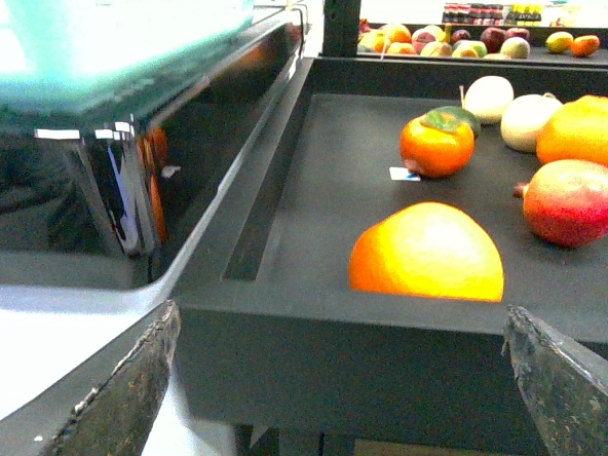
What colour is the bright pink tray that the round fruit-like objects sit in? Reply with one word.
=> Black
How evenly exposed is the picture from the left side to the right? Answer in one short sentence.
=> It's uneven, as parts of the left side are washed out and very bright while the right side is better exposed.
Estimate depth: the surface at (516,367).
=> approximately 95 millimetres
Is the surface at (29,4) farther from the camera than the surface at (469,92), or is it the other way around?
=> the surface at (469,92)
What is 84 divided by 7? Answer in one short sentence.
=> 84 divided by 7 is 12.
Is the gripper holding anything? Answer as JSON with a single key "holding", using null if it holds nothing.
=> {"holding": null}
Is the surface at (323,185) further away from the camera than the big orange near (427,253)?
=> yes
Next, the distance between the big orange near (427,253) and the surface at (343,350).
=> approximately 75 millimetres
